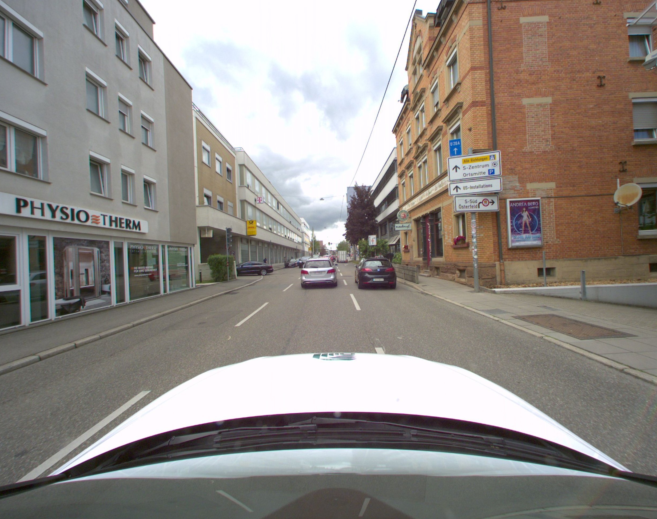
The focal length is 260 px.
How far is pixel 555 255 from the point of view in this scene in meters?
9.92

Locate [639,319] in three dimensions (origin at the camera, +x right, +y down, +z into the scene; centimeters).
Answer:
(637, 122, 527)

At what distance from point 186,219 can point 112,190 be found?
485cm

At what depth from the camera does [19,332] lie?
240 inches

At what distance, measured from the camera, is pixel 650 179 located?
9.85m

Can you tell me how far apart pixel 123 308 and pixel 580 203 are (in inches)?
675

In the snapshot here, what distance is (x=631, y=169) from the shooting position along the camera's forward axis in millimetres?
9856

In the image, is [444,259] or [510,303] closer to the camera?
[510,303]

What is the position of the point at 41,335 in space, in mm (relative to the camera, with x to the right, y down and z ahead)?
(-6394, 1676, 5849)

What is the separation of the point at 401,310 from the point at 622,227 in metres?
10.0

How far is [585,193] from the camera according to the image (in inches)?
390

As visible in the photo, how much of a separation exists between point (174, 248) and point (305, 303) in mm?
8900

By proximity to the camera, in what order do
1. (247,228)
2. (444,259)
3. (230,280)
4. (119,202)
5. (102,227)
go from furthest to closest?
(247,228), (230,280), (444,259), (119,202), (102,227)

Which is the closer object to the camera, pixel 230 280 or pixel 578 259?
pixel 578 259

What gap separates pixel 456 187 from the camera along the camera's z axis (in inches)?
375

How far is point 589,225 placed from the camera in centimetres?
990

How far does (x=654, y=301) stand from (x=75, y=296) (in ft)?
63.4

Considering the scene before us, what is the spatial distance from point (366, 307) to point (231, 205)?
76.6ft

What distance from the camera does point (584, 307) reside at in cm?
664

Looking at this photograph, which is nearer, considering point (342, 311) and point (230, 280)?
point (342, 311)

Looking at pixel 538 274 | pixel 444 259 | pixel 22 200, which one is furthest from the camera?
pixel 444 259

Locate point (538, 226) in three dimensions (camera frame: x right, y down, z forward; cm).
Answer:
(805, -126, 980)

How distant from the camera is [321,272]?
484 inches
